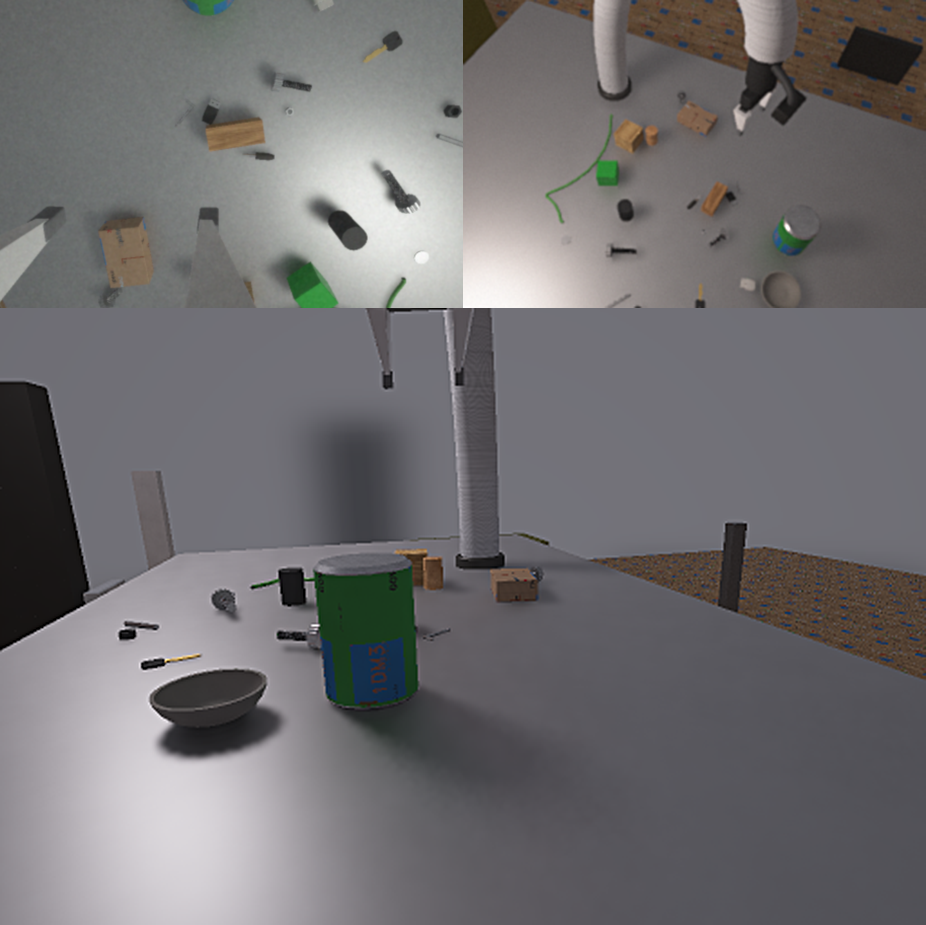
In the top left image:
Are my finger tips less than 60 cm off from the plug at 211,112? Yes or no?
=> Yes.
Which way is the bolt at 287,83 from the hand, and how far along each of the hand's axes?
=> 12.5 cm right; 4.9 cm up; 23.9 cm forward.
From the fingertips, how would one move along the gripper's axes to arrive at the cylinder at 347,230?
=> 20.3 cm right; 13.2 cm down; 20.3 cm forward.
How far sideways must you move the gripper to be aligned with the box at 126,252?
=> 8.6 cm left.
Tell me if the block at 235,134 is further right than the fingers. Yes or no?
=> Yes.
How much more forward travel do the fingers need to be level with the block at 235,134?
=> 22.4 cm.
